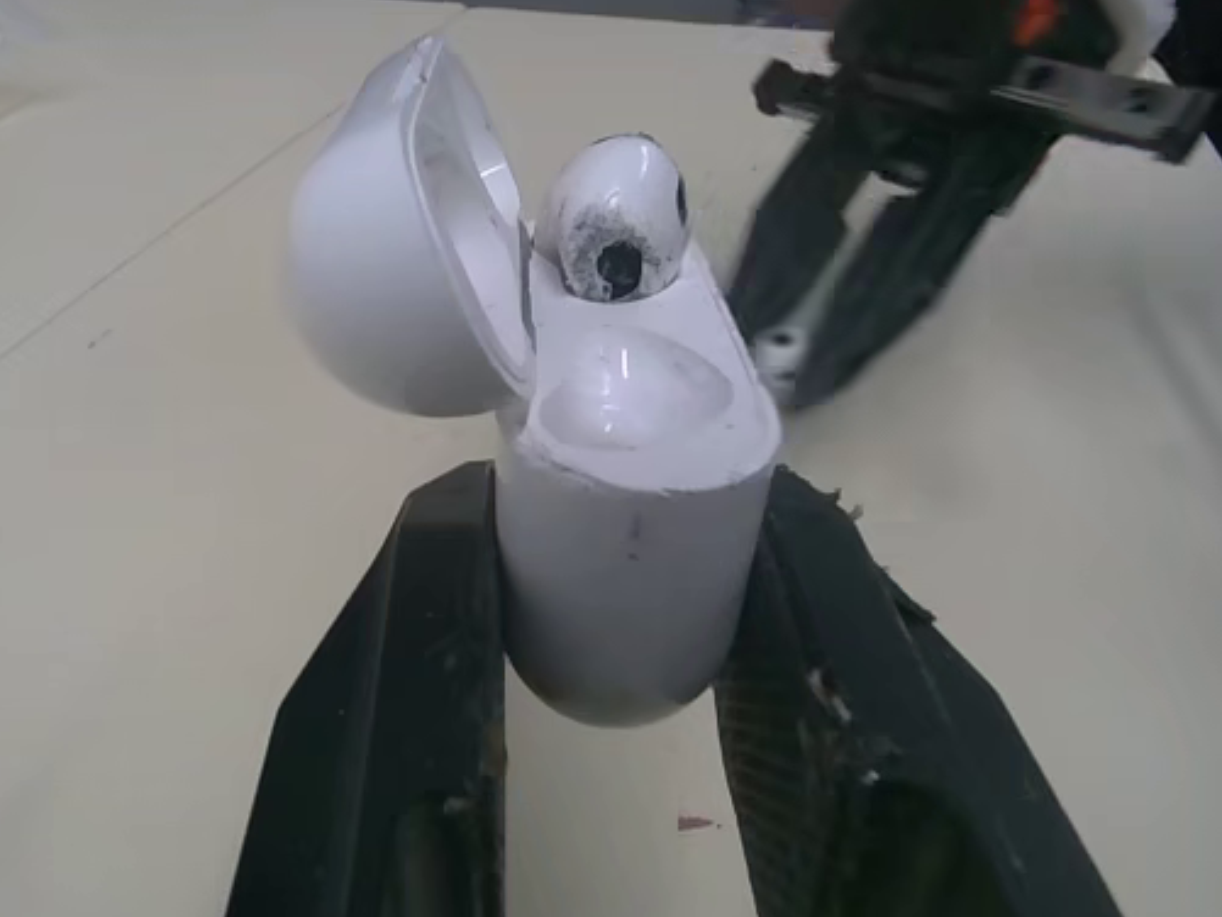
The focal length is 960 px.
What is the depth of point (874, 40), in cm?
18.5
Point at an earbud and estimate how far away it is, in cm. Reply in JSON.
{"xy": [615, 220], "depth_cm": 7.7}
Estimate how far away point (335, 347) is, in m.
0.070
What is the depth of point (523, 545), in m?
0.070
